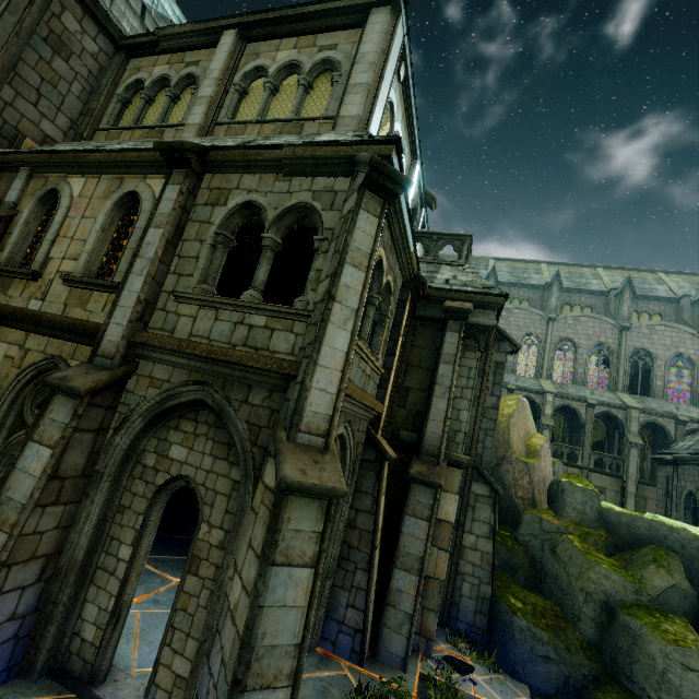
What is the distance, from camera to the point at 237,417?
4.94 m

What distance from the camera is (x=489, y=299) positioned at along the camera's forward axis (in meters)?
9.07

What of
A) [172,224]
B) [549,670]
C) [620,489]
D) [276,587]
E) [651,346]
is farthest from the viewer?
[651,346]

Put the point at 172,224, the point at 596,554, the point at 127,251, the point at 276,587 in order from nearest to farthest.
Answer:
the point at 276,587, the point at 172,224, the point at 127,251, the point at 596,554

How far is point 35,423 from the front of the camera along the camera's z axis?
498 centimetres

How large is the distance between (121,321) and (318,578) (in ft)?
15.6

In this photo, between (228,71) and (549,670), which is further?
(228,71)

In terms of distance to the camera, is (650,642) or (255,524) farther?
(650,642)

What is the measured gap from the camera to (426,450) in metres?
8.49

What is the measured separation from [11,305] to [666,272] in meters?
54.5

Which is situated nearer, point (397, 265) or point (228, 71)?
point (397, 265)

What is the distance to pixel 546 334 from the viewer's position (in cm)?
3366

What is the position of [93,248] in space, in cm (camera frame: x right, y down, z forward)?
(-488, -193, 666)

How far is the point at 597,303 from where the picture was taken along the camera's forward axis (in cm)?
3666

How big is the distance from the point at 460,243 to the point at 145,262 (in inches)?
355

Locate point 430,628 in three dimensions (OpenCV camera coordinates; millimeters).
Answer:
(1805, 6191, 7754)

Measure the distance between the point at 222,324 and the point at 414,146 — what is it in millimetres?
9902

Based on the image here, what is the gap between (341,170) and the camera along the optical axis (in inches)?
217

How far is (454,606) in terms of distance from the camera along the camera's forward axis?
30.0 ft

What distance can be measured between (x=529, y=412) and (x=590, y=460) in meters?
18.1

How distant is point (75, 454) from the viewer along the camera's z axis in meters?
4.99

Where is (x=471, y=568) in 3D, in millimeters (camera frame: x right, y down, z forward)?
(3234, 5815, 9281)

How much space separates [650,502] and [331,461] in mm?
32793
